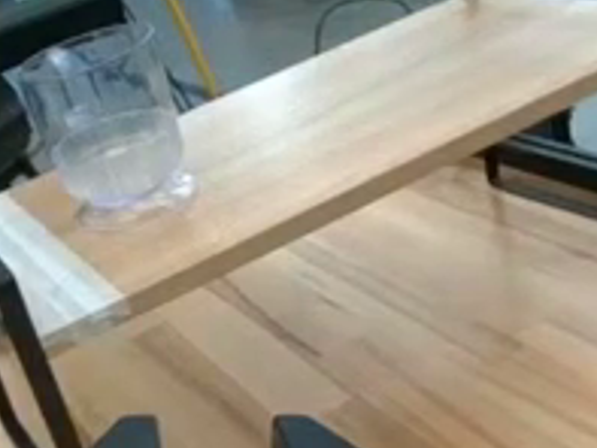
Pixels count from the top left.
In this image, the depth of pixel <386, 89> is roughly fifty-eight centimetres.
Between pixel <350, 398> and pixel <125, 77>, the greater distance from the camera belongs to pixel <350, 398>.
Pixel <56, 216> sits fifty-three centimetres from the camera.
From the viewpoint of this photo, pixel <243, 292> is seventy-two centimetres away.
